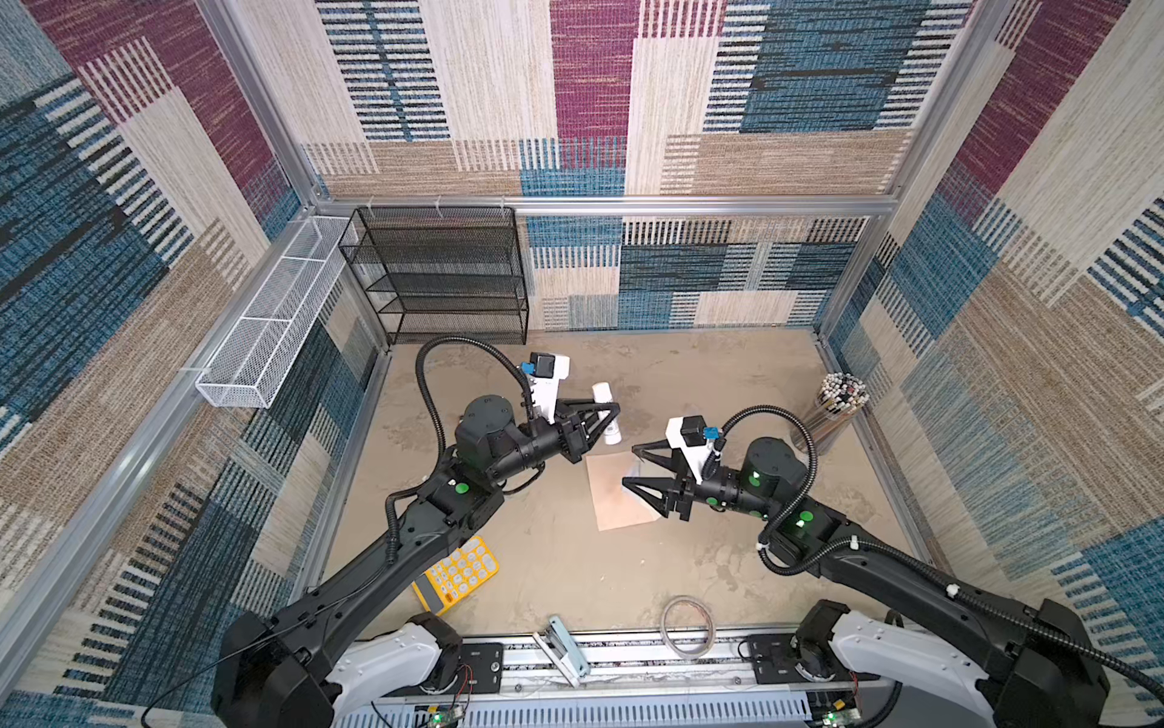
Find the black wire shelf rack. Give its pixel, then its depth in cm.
(433, 272), 111.7 cm
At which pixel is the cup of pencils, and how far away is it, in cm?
(841, 396), 86.3 cm
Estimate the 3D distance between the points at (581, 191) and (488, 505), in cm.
68.4
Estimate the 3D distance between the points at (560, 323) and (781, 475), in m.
0.807
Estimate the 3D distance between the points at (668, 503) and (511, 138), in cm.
71.2
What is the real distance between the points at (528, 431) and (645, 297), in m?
0.685
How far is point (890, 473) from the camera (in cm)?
101.1
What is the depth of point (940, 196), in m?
0.847
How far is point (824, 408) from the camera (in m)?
0.885
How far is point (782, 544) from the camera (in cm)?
56.9
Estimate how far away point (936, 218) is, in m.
0.860
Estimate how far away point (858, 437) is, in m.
1.028
